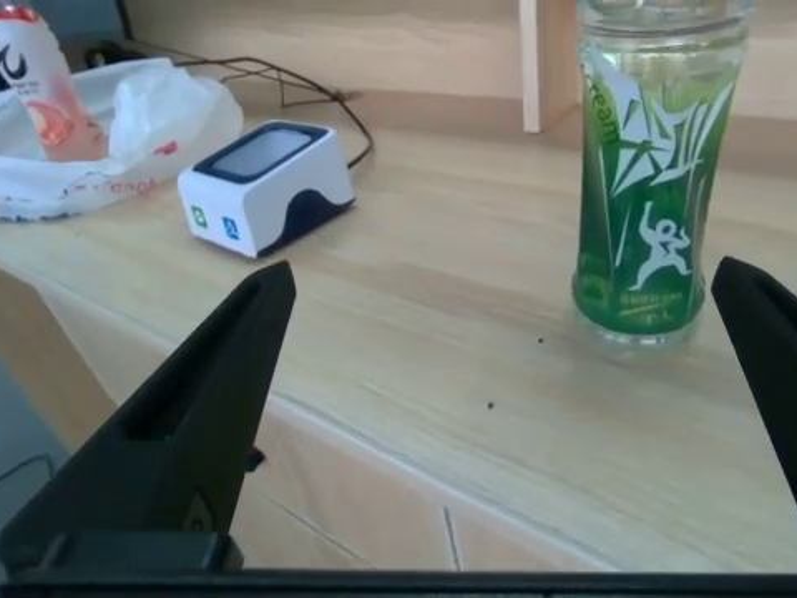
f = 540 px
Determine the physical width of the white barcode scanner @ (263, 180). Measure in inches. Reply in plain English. Around 5.5 in across.
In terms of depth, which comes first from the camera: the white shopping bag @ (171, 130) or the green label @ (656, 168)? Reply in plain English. The green label, it seems.
